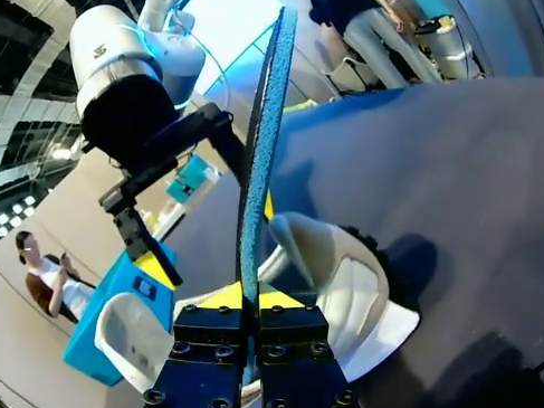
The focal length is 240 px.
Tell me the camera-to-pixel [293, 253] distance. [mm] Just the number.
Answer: 116
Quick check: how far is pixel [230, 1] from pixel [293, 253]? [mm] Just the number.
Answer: 1933
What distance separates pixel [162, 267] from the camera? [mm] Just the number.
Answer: 157
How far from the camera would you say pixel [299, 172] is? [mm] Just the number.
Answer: 454
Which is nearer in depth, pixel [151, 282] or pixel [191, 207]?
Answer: pixel [151, 282]
